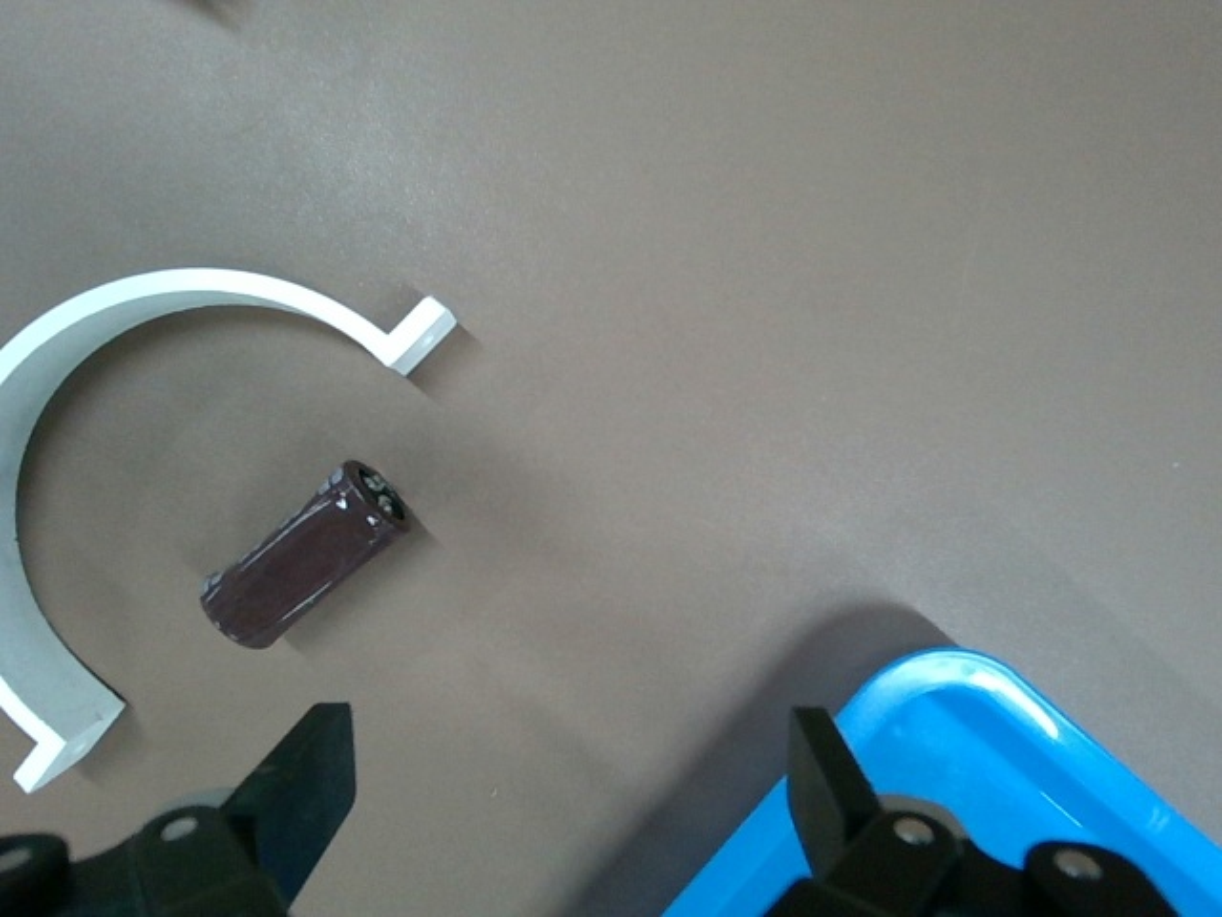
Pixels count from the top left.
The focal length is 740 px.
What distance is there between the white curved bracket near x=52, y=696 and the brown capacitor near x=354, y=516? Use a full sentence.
In the real scene, the white curved bracket near x=52, y=696 and the brown capacitor near x=354, y=516 are separated by 12.1 centimeters, point to point.
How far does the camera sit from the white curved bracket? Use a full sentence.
The white curved bracket sits 24.0 centimeters from the camera.
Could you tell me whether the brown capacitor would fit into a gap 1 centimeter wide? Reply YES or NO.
NO
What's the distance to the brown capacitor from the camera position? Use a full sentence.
Looking through the camera, the brown capacitor is about 22.5 centimeters away.
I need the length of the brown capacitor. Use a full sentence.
In the real world, the longest dimension of the brown capacitor is about 6.6 centimeters.
